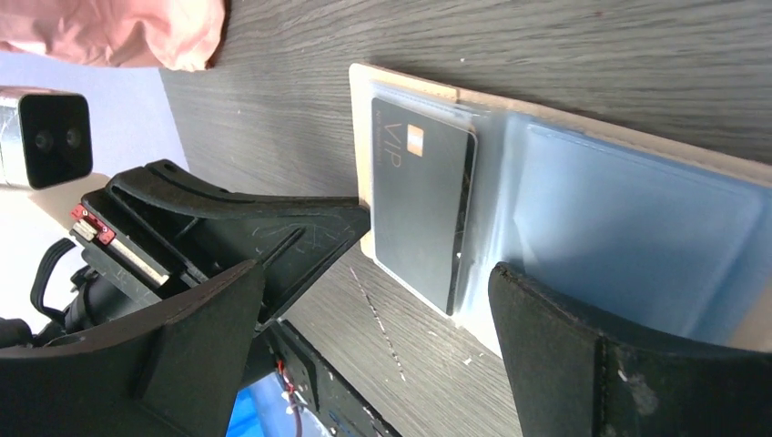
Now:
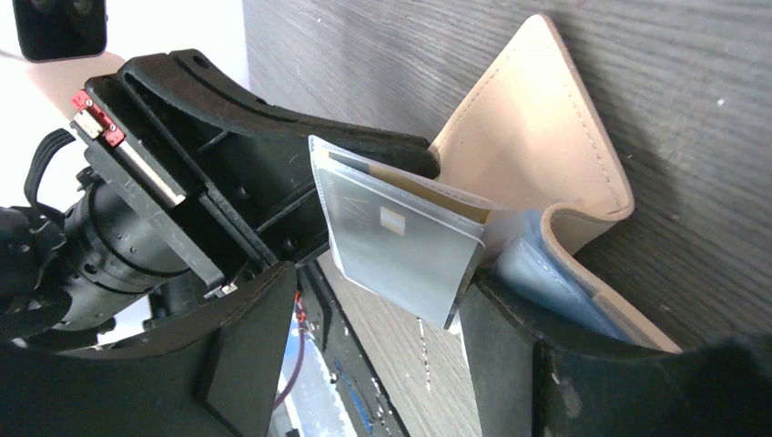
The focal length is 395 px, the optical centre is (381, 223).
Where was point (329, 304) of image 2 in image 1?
[309, 358]
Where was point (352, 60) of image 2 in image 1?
[271, 131]
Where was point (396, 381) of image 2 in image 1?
[383, 396]
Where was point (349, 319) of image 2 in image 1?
[330, 362]
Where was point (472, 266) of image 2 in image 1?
moved
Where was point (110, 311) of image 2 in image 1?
hidden
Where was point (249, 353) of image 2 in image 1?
on the gripper
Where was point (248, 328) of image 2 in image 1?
on the gripper
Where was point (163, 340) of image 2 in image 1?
on the gripper
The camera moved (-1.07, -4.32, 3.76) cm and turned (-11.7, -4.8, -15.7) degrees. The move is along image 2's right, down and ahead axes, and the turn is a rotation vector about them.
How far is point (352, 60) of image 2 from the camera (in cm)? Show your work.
In image 1: (271, 131)
Lens distortion: small
Without the rotation = (271, 131) rotated by (11.7, 4.8, 15.7) degrees = (340, 19)
Disparity in y = 19 - 60 = -41 px
Pixels from centre = 19 - 223 = -204 px
Depth = (focal length · move down - pixels from centre · move ahead) / disparity = (395 · (-4.32) - (-204) · 3.76) / (-41) = (-1706.4 - (-767.04)) / (-41) = -939.36 / (-41) = 22.9 cm
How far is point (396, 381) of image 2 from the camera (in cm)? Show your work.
In image 1: (383, 396)
Lens distortion: small
Without the rotation = (383, 396) rotated by (11.7, 4.8, 15.7) degrees = (381, 306)
Disparity in y = 306 - 381 = -75 px
Pixels from centre = 306 - 223 = 83 px
Depth = (focal length · move down - pixels from centre · move ahead) / disparity = (395 · (-4.32) - 83 · 3.76) / (-75) = (-1706.4 - 312.08) / (-75) = -2018.48 / (-75) = 26.9 cm
